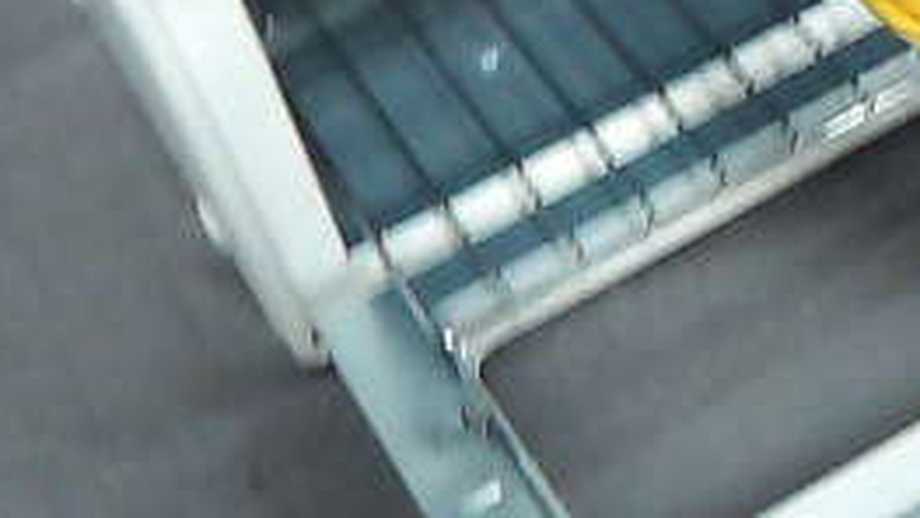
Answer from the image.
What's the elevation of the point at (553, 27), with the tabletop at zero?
2.9 cm
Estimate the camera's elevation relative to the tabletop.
43.0 cm
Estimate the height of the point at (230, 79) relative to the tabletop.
14.8 cm
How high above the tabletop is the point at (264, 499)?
0.0 cm
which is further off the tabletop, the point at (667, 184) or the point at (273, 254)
the point at (273, 254)
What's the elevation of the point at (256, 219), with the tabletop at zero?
9.0 cm
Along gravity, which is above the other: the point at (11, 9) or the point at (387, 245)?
the point at (387, 245)
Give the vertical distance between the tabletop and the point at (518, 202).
4.1 cm
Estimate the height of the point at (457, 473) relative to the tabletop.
4.2 cm
